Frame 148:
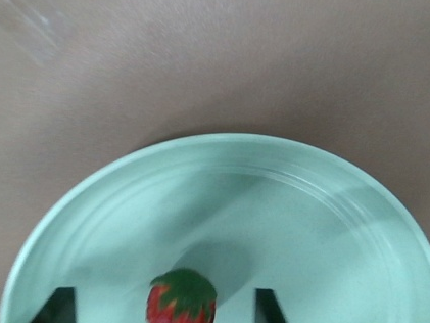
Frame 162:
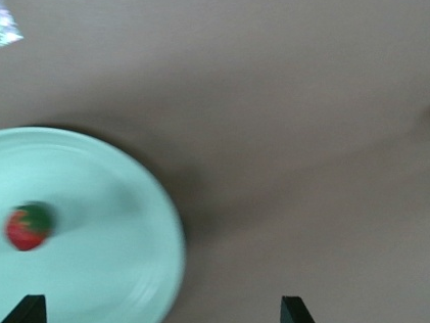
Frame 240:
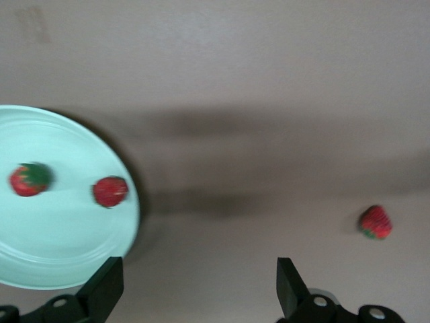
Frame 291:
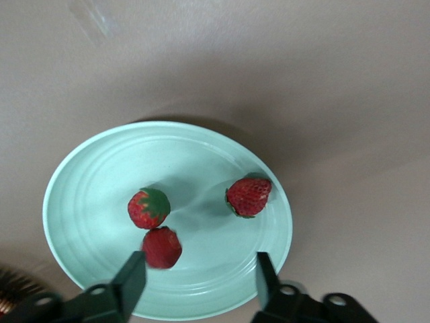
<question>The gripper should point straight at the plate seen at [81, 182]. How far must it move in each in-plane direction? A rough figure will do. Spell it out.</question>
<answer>left ninety-six millimetres, then up forty-four millimetres</answer>
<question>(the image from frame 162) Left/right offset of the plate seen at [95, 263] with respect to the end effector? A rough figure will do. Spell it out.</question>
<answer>left sixty-four millimetres</answer>
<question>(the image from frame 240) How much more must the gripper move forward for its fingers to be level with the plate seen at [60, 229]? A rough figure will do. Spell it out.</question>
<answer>one hundred nineteen millimetres</answer>
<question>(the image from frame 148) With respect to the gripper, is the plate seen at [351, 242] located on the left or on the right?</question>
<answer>right</answer>
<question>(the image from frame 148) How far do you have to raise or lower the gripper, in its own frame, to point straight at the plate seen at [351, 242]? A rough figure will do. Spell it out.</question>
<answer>up twenty millimetres</answer>
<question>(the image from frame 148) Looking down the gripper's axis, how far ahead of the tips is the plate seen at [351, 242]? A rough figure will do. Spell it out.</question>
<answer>twenty millimetres</answer>
